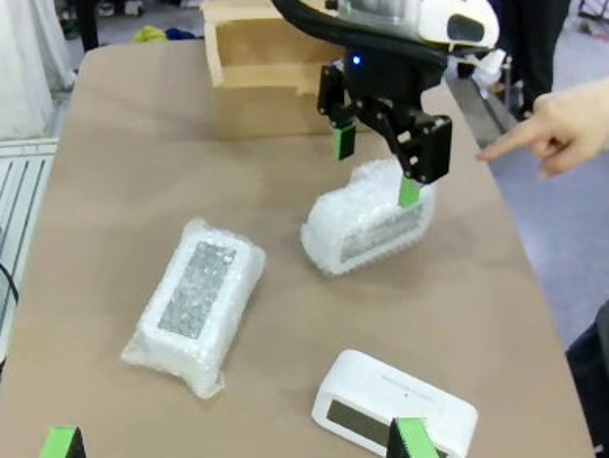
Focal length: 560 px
### Of the spot at pixel <330, 390> and the spot at pixel <525, 271>, which has the smaller depth?
(A) the spot at pixel <525, 271>
(B) the spot at pixel <330, 390>
(B) the spot at pixel <330, 390>

### please estimate depth for the spot at pixel <458, 450>
(A) 66.2 cm
(B) 42.8 cm
(B) 42.8 cm

### For this image, determine the depth of the spot at pixel <449, 206>.
(A) 71.7 cm
(B) 50.2 cm
(A) 71.7 cm

### is the spot at pixel <405, 407> further away than 100 cm from cam
(A) Yes
(B) No
(B) No

### the spot at pixel <549, 391> further from lens than the spot at pixel <5, 161>
(A) No
(B) Yes
(A) No

### If you measured straight from the spot at pixel <5, 161> to the spot at pixel <405, 407> with a ruler, what would you get?
(A) 50.8 cm
(B) 128.1 cm
(C) 203.5 cm
(D) 80.7 cm
(D) 80.7 cm

